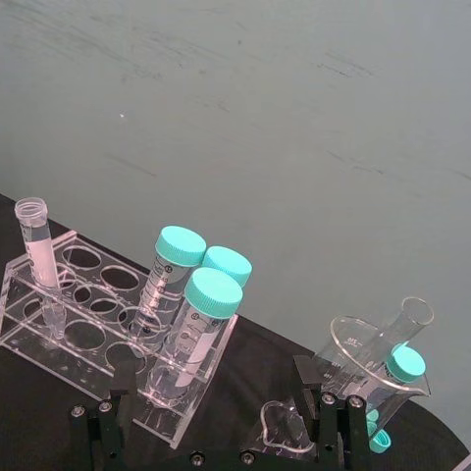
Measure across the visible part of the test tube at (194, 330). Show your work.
Physical size ≈ 9.8 cm
Opposite edges: (158, 404), (224, 272)
Apparent size = √((224 - 158)² + (404 - 272)²) = 148 px
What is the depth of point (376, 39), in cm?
60.5
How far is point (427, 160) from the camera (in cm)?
64.1
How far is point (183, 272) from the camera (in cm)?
26.6
